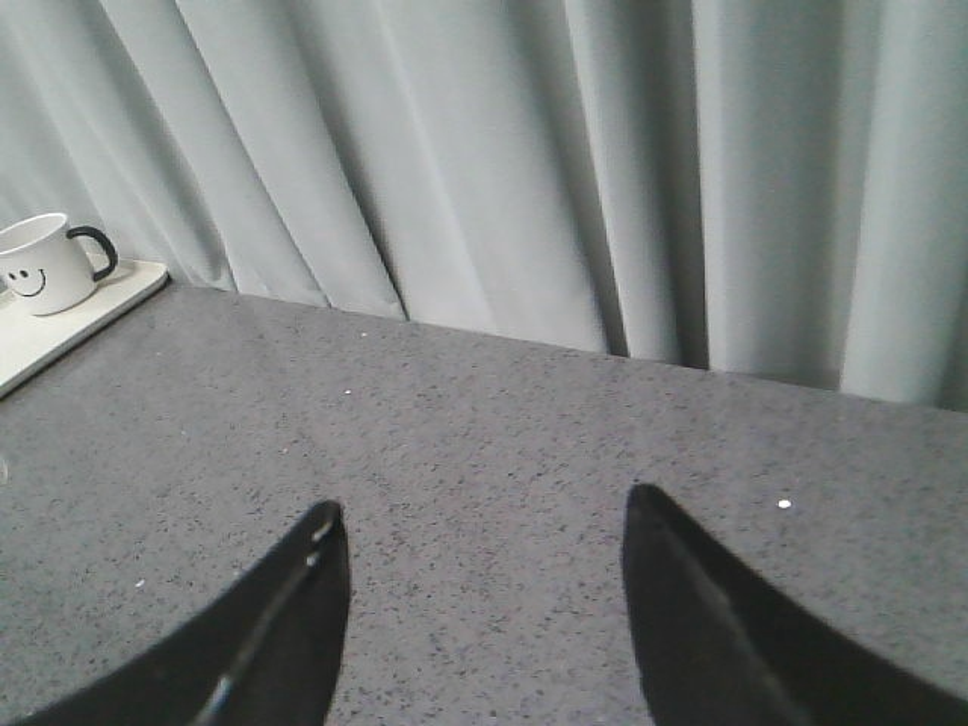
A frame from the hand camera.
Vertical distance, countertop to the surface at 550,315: 2.9 cm.
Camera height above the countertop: 34.2 cm.
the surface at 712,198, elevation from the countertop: 12.6 cm.
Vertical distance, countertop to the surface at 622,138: 16.8 cm.
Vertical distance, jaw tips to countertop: 25.1 cm.
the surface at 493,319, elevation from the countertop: 1.6 cm.
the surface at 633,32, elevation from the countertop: 22.6 cm.
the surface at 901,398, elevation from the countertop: 0.0 cm.
